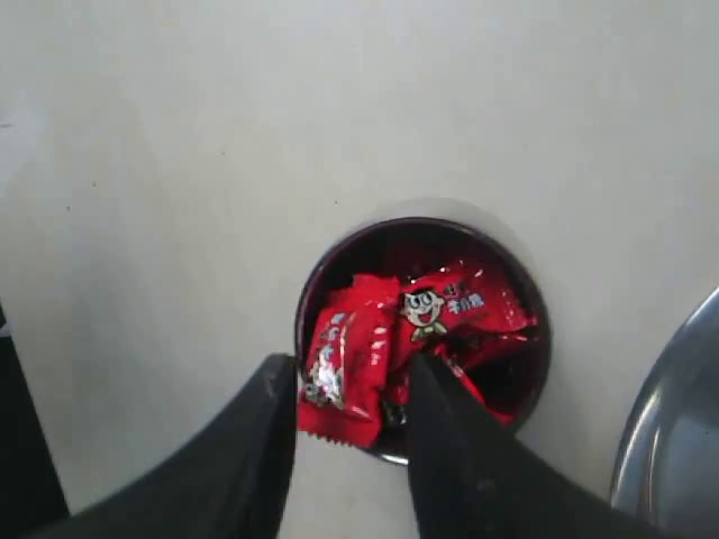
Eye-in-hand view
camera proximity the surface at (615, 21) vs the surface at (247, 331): The surface at (615, 21)
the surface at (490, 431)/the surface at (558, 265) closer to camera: The surface at (490, 431)
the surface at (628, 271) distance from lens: 20.2 cm
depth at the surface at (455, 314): 15.1 cm
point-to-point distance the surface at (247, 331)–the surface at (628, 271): 15.1 cm
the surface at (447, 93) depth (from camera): 21.0 cm
